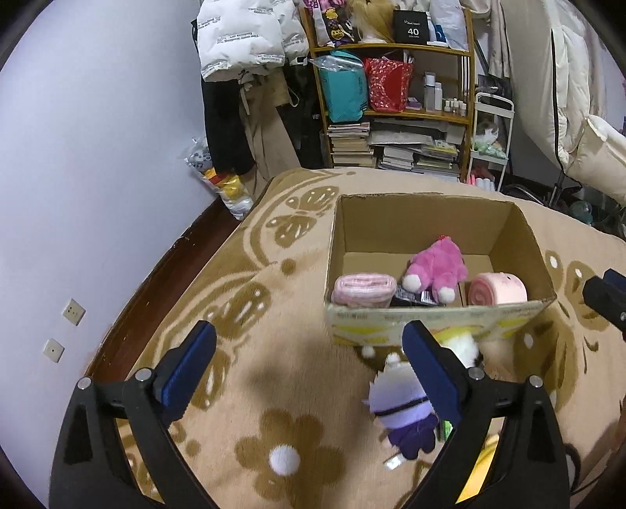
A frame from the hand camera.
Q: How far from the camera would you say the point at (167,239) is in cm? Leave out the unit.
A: 104.2
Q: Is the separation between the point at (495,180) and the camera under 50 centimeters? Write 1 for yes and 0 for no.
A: 0
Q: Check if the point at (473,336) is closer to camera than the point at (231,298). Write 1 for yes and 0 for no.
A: 1
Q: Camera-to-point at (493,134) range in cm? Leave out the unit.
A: 76.3
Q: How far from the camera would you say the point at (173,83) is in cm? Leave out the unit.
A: 77.4
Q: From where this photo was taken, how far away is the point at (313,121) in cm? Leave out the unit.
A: 105.7
